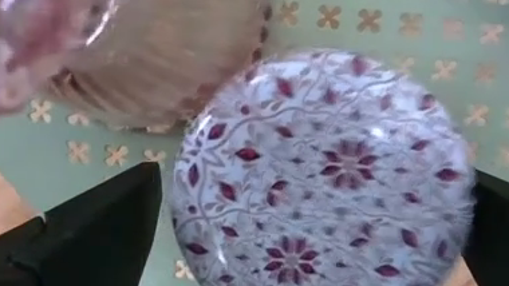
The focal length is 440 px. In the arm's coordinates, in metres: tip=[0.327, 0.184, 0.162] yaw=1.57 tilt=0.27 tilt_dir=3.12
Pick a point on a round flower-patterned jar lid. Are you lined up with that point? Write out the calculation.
Round flower-patterned jar lid: at (322, 189)
Spot straight below the gripper: (304, 181)
Error right in the picture ≈ 0.001 m
Error up in the picture ≈ 0.004 m
Picture right, in the arm's axes = (cos(yaw), sin(yaw)) = (cos(1.57), sin(1.57)) = (0.001, 1.000)
Picture up, in the arm's axes = (-sin(yaw), cos(yaw)) = (-1.000, 0.001)
Move = error right * picture right + error up * picture up = 0.001 * (0.001, 1.000) + 0.004 * (-1.000, 0.001) = (-0.004, 0.001) m
Target = tip + move = (0.327, 0.184) + (-0.004, 0.001) = (0.323, 0.185) m
Distance to move = sqrt((-0.004)^2 + 0.001^2) = 0.004 m
Lined up (within 0.02 m)? 0.004 < 0.02, so yes
